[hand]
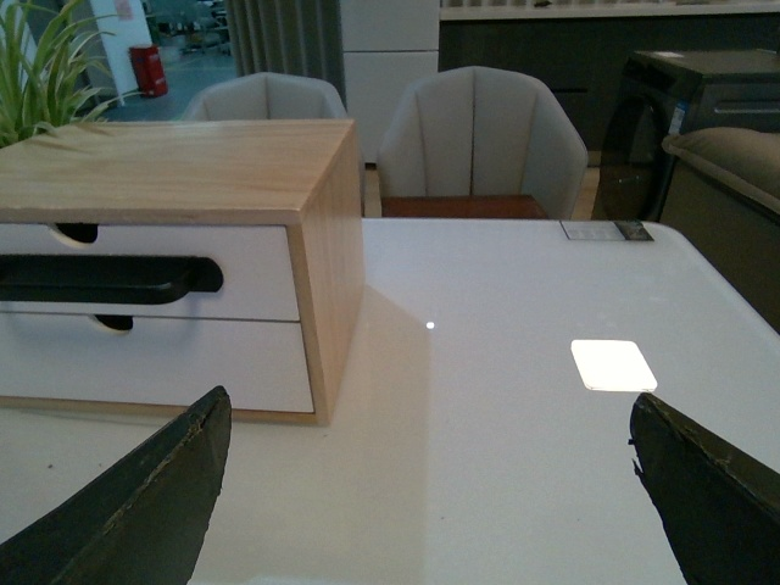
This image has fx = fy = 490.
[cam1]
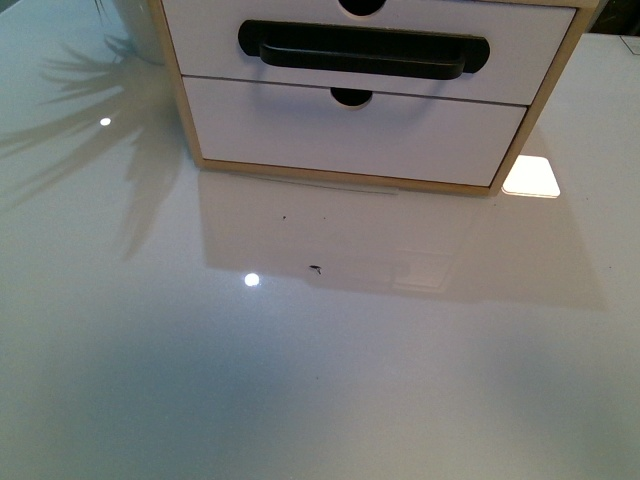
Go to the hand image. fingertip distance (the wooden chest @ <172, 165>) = 405 millimeters
